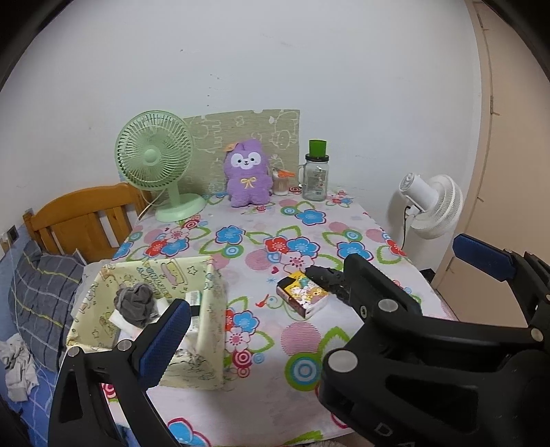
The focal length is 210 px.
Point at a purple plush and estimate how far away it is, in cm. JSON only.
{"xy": [245, 165], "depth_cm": 59.8}
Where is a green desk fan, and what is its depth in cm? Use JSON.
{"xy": [153, 149], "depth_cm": 40.7}
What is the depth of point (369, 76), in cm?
54.5
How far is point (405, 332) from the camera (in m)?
0.05
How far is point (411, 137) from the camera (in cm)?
69.5
